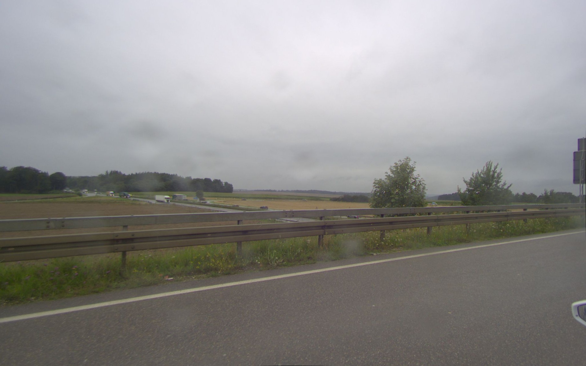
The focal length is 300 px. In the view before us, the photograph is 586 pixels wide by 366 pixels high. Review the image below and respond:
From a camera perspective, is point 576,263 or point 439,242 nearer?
point 576,263

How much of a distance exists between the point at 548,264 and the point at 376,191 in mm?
10398

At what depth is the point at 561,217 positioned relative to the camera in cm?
1273

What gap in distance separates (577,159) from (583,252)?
71.6 feet

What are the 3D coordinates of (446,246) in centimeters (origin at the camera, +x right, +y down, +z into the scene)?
(386, 150, 767)

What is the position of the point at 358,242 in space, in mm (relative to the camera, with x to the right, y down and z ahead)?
(1523, 1324, 7240)

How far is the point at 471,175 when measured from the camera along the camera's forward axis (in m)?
28.4

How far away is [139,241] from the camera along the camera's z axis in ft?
166

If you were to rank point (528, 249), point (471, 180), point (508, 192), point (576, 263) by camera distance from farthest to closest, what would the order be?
point (471, 180)
point (508, 192)
point (528, 249)
point (576, 263)

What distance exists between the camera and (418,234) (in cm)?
879

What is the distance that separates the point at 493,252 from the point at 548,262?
966 millimetres

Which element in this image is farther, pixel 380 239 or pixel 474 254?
pixel 380 239

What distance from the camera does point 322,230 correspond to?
6.62 m

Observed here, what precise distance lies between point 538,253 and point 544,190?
2997 cm

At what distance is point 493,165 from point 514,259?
80.1 feet

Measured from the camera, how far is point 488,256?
6.50 meters

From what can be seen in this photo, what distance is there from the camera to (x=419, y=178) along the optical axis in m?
16.3

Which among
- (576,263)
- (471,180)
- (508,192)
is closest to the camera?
(576,263)

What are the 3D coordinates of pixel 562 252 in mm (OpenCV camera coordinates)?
(6239, 1506, 7019)

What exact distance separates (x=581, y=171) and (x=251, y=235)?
2814cm

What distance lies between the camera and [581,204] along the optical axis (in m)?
15.0

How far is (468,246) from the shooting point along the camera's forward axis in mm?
7463
